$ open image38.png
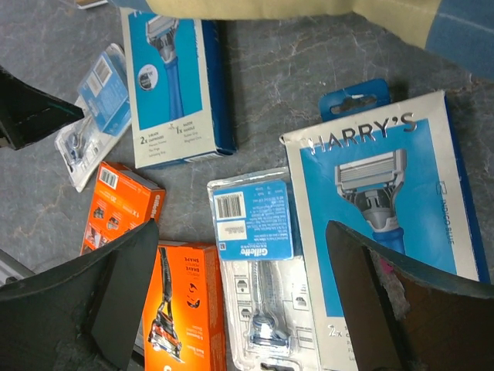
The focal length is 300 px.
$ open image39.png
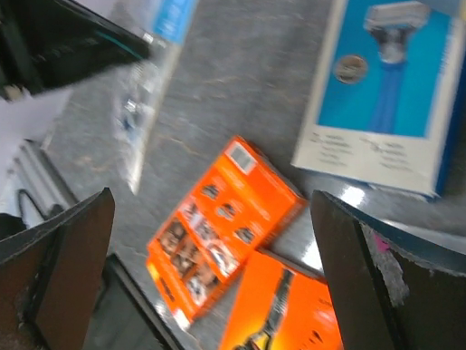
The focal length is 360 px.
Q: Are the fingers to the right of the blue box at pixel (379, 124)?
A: No
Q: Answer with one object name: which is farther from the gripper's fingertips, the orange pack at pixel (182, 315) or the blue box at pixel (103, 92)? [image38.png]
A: The blue box
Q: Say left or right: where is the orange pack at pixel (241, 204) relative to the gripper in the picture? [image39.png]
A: Right
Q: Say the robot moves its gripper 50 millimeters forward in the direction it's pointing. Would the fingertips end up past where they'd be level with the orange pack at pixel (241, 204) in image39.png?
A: No
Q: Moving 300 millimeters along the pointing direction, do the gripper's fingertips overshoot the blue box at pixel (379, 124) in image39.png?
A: Yes
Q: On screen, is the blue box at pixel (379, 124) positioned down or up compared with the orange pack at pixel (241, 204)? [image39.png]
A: Up
